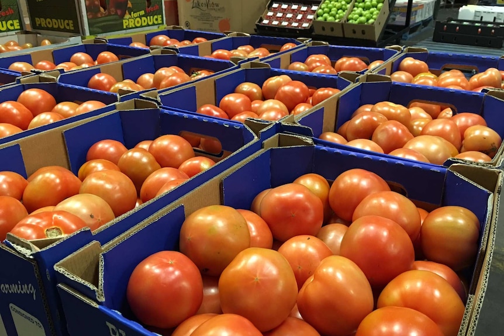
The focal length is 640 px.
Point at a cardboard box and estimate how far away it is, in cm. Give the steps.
Pixel: (336, 54)
Opposite edges: (263, 61), (399, 52)
Size in the image = √((399 - 263)² + (61 - 52)²) = 136 px
True size ≈ 31.6 cm
Distance = focal length × true size / size in the image = 640 × 31.6 / 136 = 148.7 cm
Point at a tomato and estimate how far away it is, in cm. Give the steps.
Pixel: (258, 287)
Opposite edges: (236, 255), (282, 321)
Size in the image = √((282 - 236)² + (321 - 255)²) = 80 px
True size ≈ 8.9 cm
Distance = focal length × true size / size in the image = 640 × 8.9 / 80 = 71.2 cm
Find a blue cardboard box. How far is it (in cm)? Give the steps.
Pixel: (238, 78)
Opposite edges: (157, 97), (348, 81)
Size in the image = √((348 - 157)² + (97 - 81)²) = 192 px
True size ≈ 36.5 cm
Distance = focal length × true size / size in the image = 640 × 36.5 / 192 = 121.7 cm
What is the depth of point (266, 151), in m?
0.90
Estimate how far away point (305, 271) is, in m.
0.76
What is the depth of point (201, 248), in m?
0.76
